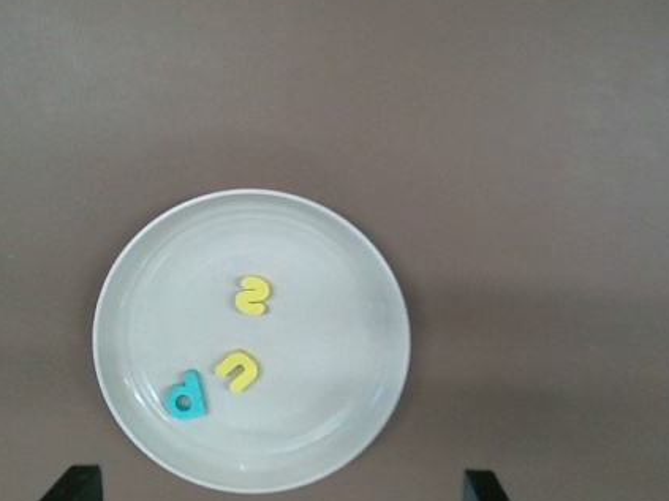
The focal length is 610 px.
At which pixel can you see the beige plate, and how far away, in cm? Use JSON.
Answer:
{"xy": [325, 275], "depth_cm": 39.9}

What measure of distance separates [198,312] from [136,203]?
0.264 feet

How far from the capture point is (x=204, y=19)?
378 millimetres

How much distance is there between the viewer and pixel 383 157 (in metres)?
0.396

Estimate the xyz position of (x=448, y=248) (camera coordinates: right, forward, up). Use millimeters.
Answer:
(75, 407, 1)

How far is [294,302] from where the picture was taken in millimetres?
401

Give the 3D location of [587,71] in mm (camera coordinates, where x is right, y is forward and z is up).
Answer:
(163, 395, 115)

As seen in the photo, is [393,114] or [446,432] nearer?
[393,114]

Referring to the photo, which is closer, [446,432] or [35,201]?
[35,201]

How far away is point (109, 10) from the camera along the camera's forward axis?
0.374 meters

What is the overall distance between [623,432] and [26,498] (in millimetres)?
422

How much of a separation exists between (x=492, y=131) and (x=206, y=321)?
0.733 ft

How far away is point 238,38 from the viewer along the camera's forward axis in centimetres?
38.1

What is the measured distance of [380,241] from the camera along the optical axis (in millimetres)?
403

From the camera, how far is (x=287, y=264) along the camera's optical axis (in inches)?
15.63

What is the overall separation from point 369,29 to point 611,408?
0.307m

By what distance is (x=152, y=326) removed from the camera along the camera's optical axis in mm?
398
